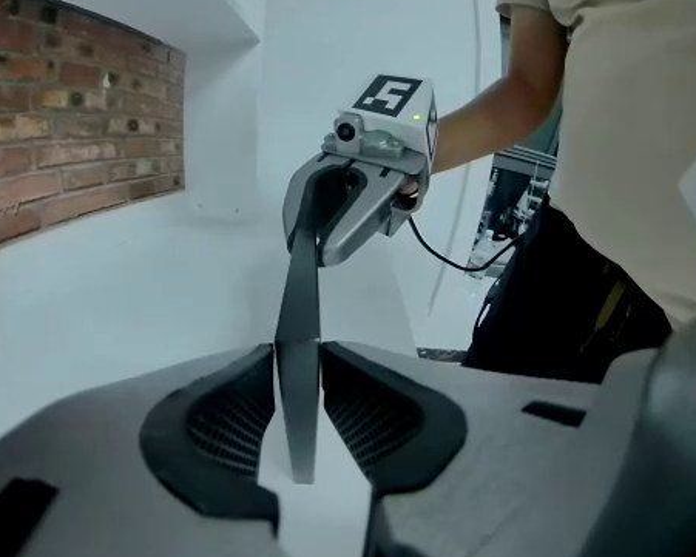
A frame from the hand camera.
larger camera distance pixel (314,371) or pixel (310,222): Pixel (310,222).
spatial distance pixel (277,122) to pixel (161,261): 68.1 cm.
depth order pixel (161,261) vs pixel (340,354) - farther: Pixel (161,261).
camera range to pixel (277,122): 72.0 cm.
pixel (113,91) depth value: 25.4 cm.
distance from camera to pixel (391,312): 35.9 cm.
